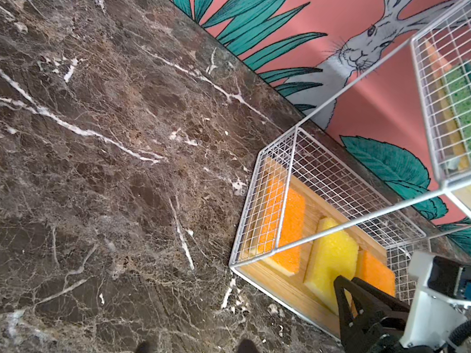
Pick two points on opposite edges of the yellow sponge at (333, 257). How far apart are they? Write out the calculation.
Physical size ≈ 10.9 cm
Endpoints: (323, 303), (340, 230)
Size in the image = √((340 − 323)² + (303 − 230)²) = 75 px
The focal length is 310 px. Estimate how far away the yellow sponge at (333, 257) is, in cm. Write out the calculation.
Depth = focal length × physical size / size in the image = 310 × 10.9 / 75 = 45.1 cm
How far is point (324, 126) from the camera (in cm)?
66.7
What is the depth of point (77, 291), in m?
0.29
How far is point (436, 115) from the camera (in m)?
0.24
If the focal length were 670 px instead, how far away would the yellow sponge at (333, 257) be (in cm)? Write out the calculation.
Depth = focal length × physical size / size in the image = 670 × 10.9 / 75 = 97.4 cm
